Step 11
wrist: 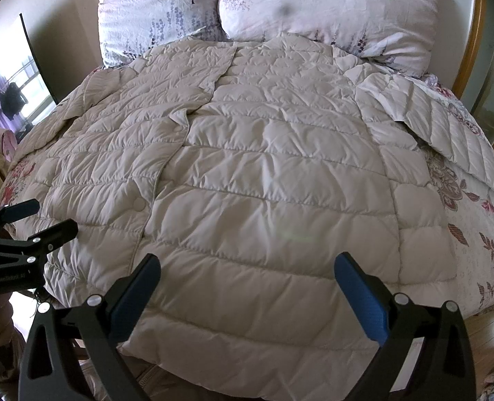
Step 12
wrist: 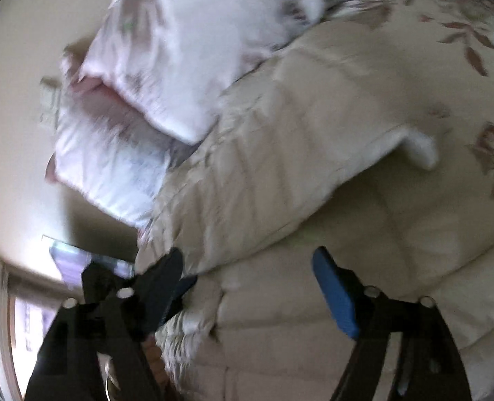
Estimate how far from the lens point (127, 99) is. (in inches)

~13.5 inches

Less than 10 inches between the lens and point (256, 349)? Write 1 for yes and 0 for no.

1

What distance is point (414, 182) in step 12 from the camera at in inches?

~3.8 inches

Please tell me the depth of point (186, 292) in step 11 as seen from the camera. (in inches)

~4.2 inches

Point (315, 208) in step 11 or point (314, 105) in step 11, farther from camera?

point (314, 105) in step 11

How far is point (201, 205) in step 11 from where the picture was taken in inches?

~5.4 inches

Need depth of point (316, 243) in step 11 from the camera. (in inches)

~4.6 inches

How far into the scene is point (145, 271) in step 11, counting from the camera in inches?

~3.6 inches

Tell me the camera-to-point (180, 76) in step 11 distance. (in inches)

~11.1 inches

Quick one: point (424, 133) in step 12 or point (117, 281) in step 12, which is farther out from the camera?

point (117, 281) in step 12

